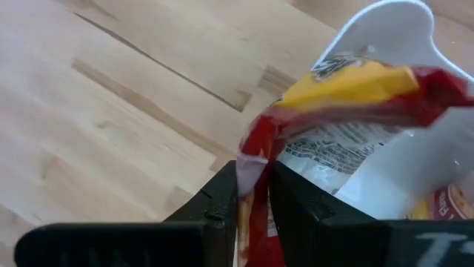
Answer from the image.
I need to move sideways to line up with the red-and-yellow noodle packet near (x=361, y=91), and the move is 1.4in right.
